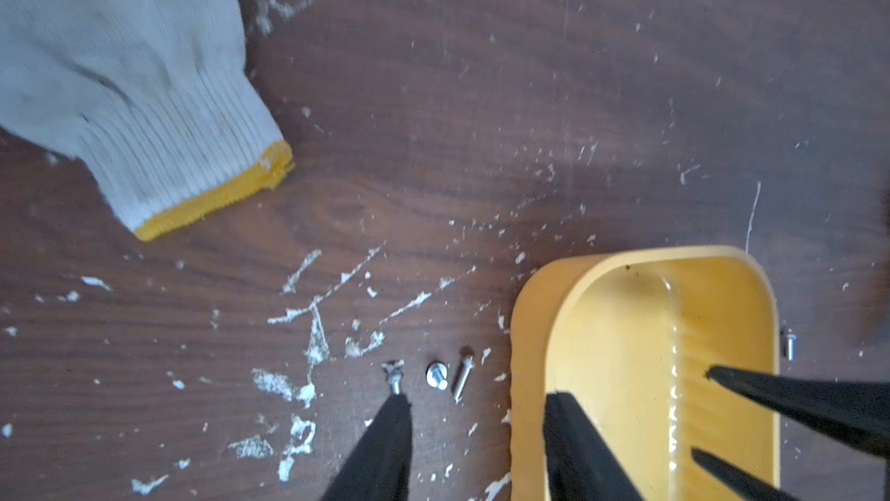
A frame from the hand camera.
> I need to point straight at the yellow cuff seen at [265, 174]. How much left/right, how much up/down?
a. left 99 millimetres, up 22 millimetres b. left 99 millimetres, down 22 millimetres c. right 99 millimetres, up 22 millimetres d. right 99 millimetres, down 22 millimetres
a
> Straight-line distance, gripper fingertips to the screw seen at [467, 360]?
a. 125 millimetres b. 406 millimetres c. 225 millimetres
a
> How far is the yellow cuff beyond where the jaws currently end, along the gripper axis?
a. 48 millimetres b. 99 millimetres
b
